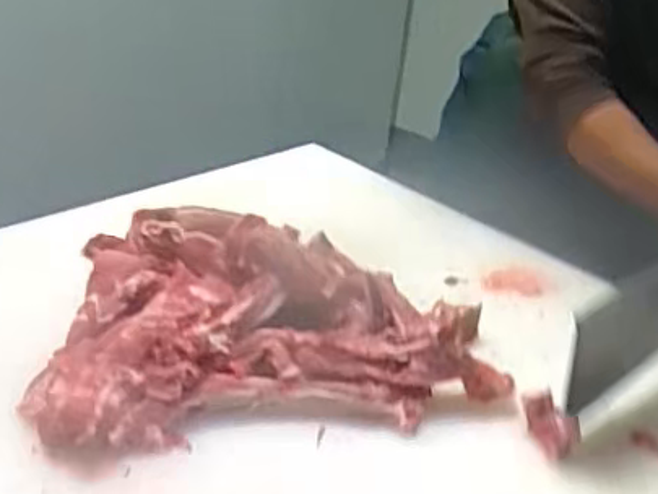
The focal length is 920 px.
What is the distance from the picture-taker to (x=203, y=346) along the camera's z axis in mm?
752

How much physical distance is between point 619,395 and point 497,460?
152mm

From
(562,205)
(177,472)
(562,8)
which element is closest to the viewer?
(177,472)

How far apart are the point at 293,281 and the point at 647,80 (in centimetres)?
49.6

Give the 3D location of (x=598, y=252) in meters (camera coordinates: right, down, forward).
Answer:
(0.375, 0.008, 1.289)

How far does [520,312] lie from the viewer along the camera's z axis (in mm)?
970

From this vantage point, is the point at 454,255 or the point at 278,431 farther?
the point at 454,255

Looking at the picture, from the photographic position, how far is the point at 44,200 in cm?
101.0

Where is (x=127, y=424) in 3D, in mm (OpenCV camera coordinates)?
(-153, 135, 694)

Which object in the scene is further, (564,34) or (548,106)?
(548,106)

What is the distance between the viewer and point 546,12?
0.977 metres

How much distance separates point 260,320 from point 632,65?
0.523 metres

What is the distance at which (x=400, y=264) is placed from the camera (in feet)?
3.743

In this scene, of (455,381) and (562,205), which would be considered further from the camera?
(562,205)

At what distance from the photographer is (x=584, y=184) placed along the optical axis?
1.188 metres

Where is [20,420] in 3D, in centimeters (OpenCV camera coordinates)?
(-24.5, 13.7, 72.3)

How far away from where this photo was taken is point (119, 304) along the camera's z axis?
807mm

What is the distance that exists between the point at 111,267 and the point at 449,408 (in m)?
0.332

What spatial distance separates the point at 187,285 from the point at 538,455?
33.3cm

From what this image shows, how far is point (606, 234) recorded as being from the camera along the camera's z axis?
4.128 ft

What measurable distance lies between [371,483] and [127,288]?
28.1cm

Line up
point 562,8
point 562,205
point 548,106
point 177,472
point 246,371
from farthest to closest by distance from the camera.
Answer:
point 562,205
point 548,106
point 562,8
point 246,371
point 177,472

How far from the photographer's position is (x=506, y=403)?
0.791 metres
